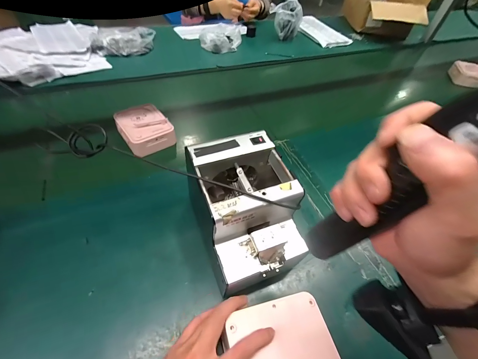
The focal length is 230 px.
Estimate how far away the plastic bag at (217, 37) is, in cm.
92.0
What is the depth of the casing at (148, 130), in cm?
54.3
